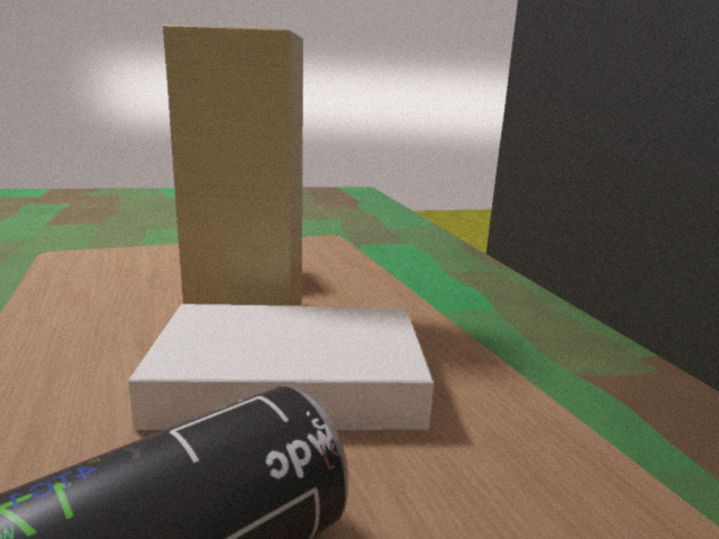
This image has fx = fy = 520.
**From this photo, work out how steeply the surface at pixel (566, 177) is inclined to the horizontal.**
Around 90°.

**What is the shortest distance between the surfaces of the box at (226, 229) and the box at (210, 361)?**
Around 2.5 centimetres.

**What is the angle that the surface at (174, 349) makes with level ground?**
Around 0°.

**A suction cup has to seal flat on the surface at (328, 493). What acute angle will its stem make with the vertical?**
Around 80°.

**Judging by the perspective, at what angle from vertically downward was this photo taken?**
Around 71°.

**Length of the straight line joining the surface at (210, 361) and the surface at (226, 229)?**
Around 11.0 centimetres.

